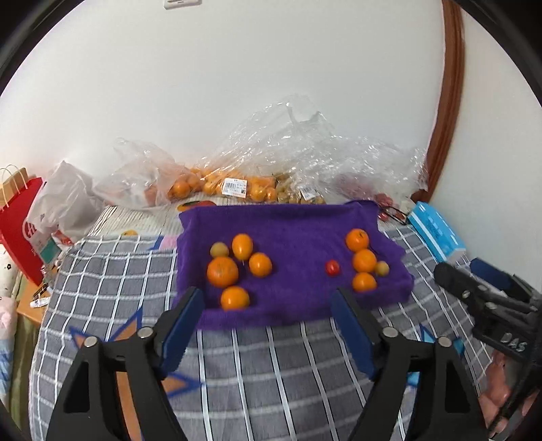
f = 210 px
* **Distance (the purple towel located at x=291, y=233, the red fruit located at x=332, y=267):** 0.106 m
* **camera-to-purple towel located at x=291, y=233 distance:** 0.371 m
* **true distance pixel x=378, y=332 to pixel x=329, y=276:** 0.238 m
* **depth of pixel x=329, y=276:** 0.301 m
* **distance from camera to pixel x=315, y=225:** 0.393 m
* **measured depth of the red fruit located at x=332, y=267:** 0.296 m
